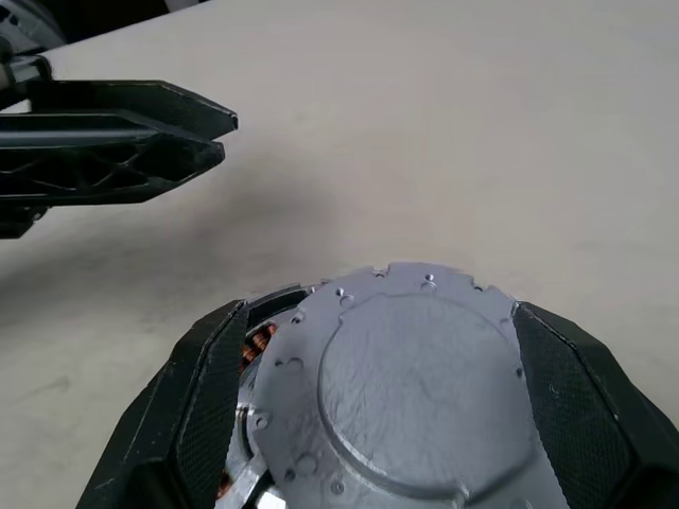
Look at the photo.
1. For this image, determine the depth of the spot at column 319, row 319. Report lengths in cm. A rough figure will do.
11cm
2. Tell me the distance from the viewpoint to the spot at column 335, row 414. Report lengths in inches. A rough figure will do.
4in
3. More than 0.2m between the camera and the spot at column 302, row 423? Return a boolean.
false
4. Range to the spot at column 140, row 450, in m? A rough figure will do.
0.06m
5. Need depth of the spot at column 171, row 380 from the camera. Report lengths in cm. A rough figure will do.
7cm
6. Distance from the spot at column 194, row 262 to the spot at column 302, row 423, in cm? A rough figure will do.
12cm
